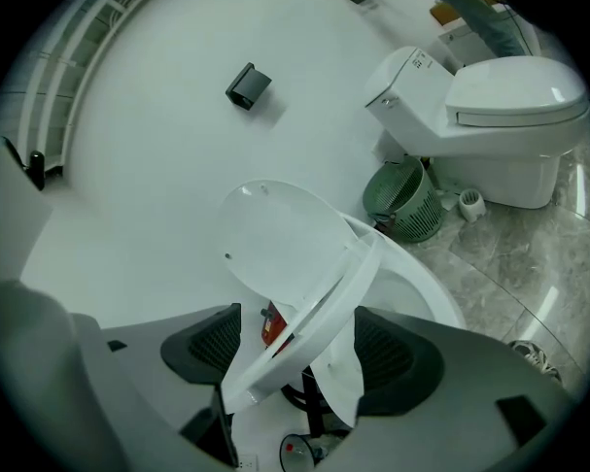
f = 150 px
pixel (163, 189) distance from lens ... 63.6 cm
estimated depth of pixel (198, 125) ... 54.1 cm
camera depth of pixel (261, 209) ... 42.1 cm
